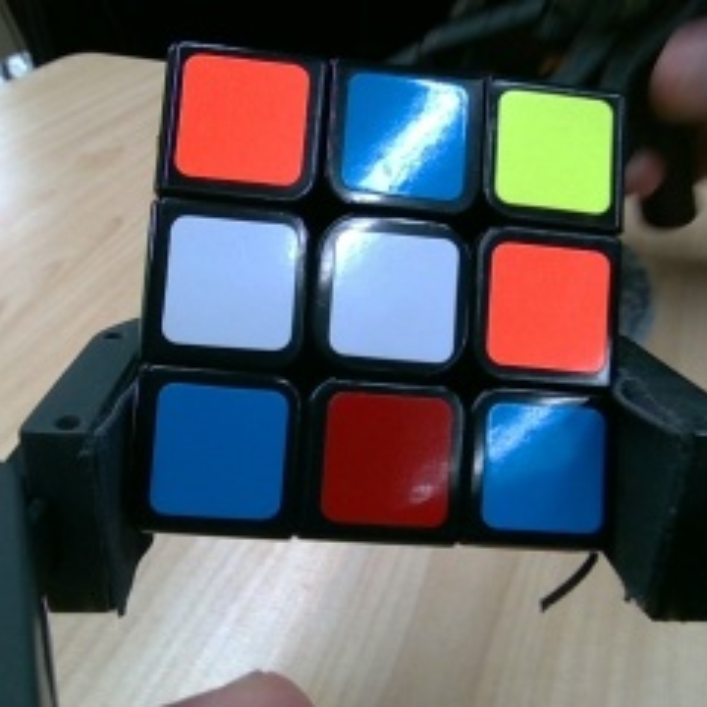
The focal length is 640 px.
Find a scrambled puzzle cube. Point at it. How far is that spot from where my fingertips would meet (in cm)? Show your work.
Where the fingertips would meet: pixel (346, 390), depth ≈ 11.2 cm
Scrambled puzzle cube: pixel (381, 301), depth ≈ 8.3 cm
Ahead = object depth - fingertip depth = 8.3 - 11.2 = -2.9 cm
Right of the fingertips ≈ 0.2 cm
Down from the fingertips ≈ -1.3 cm
Distance = sqrt(ahead^2 + right^2 + down^2) = sqrt((-2.9)^2 + 0.2^2 + (-1.3)^2) = 3.2 cm
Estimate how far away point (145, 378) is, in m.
0.082
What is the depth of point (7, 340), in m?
0.265
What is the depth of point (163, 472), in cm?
8.2
